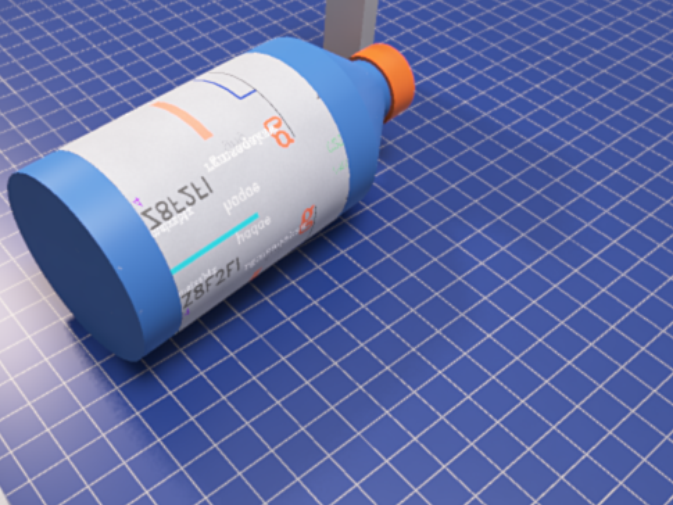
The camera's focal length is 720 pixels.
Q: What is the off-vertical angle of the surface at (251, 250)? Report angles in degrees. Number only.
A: 3
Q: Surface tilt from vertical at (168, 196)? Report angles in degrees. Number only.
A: 55
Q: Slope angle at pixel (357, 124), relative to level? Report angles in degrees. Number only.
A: 55
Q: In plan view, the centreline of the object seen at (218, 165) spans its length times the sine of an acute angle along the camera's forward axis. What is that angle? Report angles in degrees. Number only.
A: 48
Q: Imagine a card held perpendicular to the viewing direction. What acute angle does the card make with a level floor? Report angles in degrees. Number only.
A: 45
